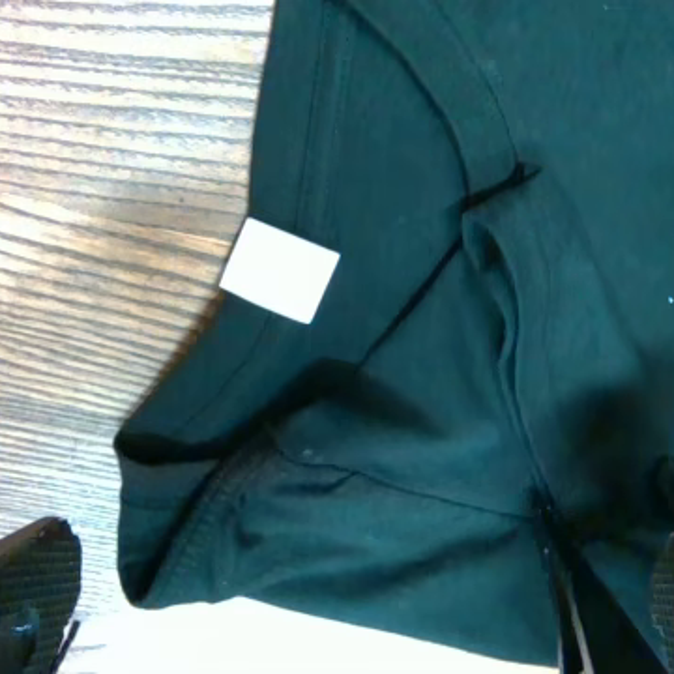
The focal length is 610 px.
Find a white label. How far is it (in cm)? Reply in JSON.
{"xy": [279, 268], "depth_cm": 21.6}
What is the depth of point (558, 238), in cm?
22.3
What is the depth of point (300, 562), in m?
0.247
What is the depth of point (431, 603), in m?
0.256
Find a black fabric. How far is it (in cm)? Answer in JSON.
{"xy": [628, 190], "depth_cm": 22.2}
